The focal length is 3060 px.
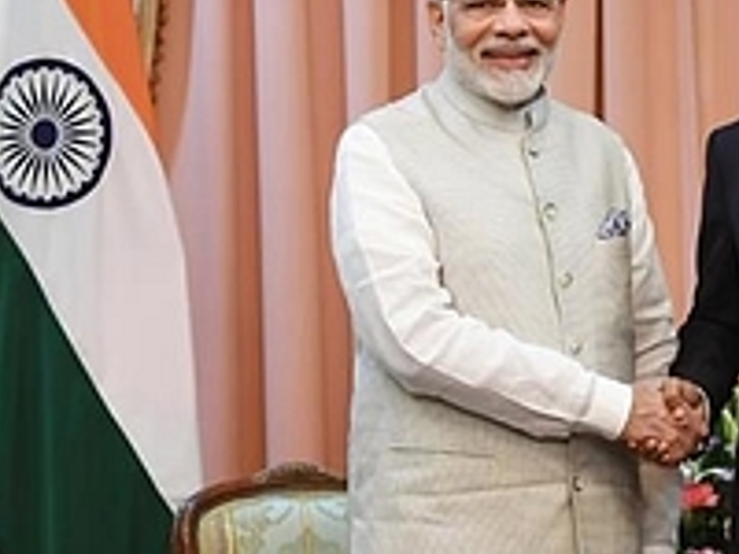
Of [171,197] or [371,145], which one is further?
[171,197]

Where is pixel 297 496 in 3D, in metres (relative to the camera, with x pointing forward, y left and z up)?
(5.63, 0.13, -0.40)

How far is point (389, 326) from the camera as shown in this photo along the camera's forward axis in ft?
14.6

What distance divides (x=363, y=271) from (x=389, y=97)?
1.83 meters

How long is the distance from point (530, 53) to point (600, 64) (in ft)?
5.83

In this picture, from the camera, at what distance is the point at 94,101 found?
591 cm

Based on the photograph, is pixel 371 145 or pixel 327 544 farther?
pixel 327 544

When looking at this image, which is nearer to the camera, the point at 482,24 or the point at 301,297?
the point at 482,24

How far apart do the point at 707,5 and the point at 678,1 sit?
63mm

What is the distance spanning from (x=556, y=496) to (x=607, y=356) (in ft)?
0.80

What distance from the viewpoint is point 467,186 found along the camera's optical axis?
15.0ft

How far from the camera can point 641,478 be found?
4621 mm

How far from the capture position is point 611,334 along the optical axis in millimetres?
4591

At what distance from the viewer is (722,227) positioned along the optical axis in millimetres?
4770

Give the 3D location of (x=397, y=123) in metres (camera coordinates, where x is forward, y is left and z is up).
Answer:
(4.65, -0.04, 0.23)

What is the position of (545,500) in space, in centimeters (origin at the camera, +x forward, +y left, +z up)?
(446, -26, -33)

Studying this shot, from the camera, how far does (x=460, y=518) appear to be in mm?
4459

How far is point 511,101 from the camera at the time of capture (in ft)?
15.0

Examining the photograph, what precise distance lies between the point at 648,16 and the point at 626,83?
15cm

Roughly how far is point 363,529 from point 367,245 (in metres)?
0.42

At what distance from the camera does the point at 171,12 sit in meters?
6.39
